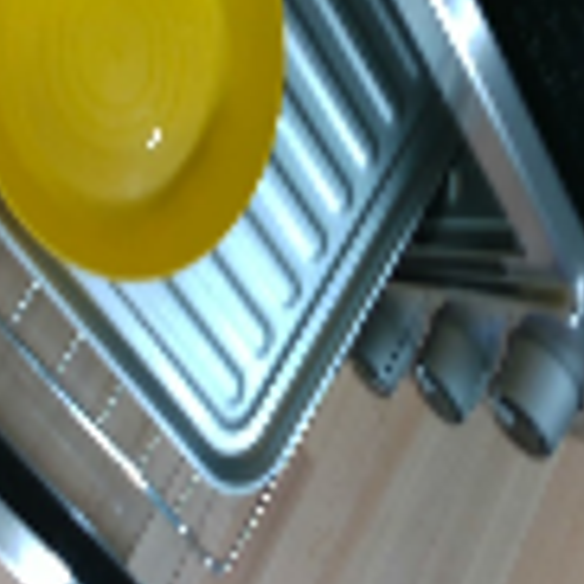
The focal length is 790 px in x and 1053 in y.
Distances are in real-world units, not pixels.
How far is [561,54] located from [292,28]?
12.8 centimetres

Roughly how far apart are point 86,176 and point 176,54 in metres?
0.06

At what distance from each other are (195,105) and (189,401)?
0.10m

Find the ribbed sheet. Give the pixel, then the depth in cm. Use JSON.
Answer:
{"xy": [336, 221], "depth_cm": 38.3}

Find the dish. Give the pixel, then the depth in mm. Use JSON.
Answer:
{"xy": [118, 80], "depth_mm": 346}

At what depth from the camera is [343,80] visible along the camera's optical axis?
0.38 meters

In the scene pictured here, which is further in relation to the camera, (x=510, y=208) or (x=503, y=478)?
(x=503, y=478)

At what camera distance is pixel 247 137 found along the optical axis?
335mm

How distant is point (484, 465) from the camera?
0.55m

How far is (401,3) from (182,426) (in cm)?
17.0

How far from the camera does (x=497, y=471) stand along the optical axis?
55.8 cm

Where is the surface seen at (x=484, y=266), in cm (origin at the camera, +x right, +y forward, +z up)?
(8.6, 35.0, 0.9)

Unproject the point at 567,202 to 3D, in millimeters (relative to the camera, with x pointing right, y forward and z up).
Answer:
(104, 295, 25)

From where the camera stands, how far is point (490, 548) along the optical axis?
55.3cm

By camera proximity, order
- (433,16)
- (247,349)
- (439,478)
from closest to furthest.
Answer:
(433,16)
(247,349)
(439,478)

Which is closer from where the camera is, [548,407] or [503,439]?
[548,407]

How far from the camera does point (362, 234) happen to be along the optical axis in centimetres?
38.6

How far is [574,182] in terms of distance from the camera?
29.7 cm

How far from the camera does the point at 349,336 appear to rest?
37.3cm
